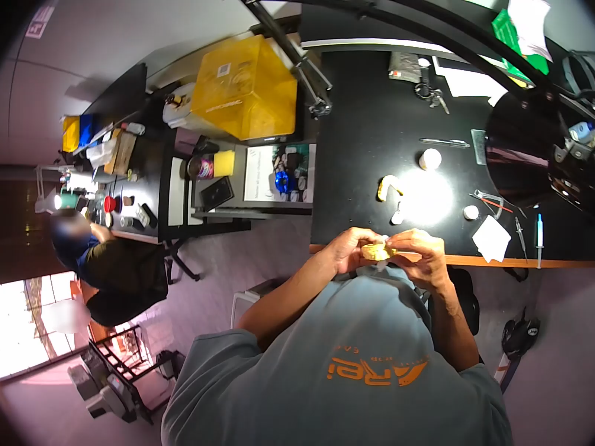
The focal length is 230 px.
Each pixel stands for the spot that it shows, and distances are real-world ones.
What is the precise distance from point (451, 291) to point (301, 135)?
0.69 m

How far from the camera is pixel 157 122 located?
80.3 cm

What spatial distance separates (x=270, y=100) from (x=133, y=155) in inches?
27.96

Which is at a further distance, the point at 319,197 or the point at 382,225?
the point at 319,197

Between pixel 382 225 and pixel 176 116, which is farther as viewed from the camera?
pixel 176 116

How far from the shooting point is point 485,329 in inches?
42.00

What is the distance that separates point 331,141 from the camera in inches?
22.69

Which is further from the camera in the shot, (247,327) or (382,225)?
(382,225)

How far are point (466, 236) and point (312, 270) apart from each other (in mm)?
407

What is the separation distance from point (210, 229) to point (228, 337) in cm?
128.4

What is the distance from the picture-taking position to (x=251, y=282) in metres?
1.52

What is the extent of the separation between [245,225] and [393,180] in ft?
3.81

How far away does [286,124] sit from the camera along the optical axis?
69.8 centimetres

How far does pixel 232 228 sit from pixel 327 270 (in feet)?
3.88

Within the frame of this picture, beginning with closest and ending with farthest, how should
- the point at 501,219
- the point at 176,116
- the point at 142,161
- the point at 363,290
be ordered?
the point at 363,290, the point at 501,219, the point at 176,116, the point at 142,161

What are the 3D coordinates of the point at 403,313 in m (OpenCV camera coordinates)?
(0.183, 0.156, 0.342)

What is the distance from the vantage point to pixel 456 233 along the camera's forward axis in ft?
1.56

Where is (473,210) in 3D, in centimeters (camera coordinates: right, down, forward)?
(42.7, -3.5, 43.5)

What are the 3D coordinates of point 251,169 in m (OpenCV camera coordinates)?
(-0.177, -0.205, 0.849)

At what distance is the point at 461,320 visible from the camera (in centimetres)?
31.2

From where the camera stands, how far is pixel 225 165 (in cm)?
87.5

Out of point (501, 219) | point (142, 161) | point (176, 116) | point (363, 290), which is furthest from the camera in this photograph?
point (142, 161)

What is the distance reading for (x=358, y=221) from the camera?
22.03 inches
